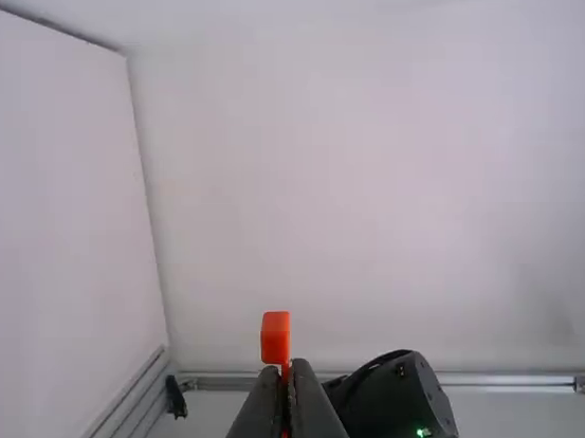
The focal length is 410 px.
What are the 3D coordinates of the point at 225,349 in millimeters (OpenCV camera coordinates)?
(-167, 327, 1017)

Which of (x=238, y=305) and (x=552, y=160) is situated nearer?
(x=552, y=160)

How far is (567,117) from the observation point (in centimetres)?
81.4

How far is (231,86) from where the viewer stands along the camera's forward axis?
2.954 feet

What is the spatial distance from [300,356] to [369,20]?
2.480ft

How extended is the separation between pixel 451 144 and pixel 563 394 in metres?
0.587

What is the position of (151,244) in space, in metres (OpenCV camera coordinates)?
(-0.338, 0.063, 0.982)

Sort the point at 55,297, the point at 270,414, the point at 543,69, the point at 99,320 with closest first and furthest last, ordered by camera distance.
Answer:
the point at 270,414 → the point at 55,297 → the point at 99,320 → the point at 543,69

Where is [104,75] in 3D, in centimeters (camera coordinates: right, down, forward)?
(-37.8, -28.7, 82.5)

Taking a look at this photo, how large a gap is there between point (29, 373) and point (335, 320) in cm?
61.9

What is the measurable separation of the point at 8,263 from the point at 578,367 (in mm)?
1111

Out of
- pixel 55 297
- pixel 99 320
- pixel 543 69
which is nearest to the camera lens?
pixel 55 297

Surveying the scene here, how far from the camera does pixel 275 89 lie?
88.8 cm

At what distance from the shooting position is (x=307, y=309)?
3.179ft

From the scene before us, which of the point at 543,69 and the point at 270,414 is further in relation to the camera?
the point at 543,69

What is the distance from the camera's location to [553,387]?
87.5cm

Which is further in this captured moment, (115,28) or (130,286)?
(130,286)

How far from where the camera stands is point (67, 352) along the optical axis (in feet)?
2.145

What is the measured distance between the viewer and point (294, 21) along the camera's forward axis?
837mm

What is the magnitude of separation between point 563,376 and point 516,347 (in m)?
0.103

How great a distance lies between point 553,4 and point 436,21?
0.682ft

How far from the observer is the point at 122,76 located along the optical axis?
893mm

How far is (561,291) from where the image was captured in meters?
0.877
